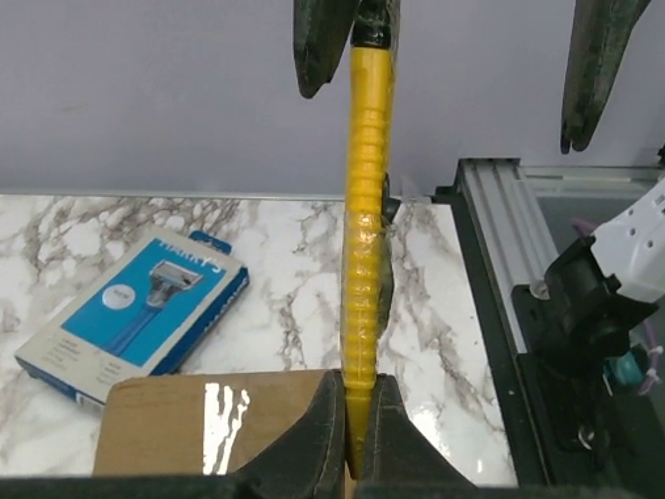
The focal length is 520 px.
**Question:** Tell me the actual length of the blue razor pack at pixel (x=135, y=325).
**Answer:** ~21.6 cm

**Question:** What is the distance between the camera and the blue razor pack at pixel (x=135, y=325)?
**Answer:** ~47.8 cm

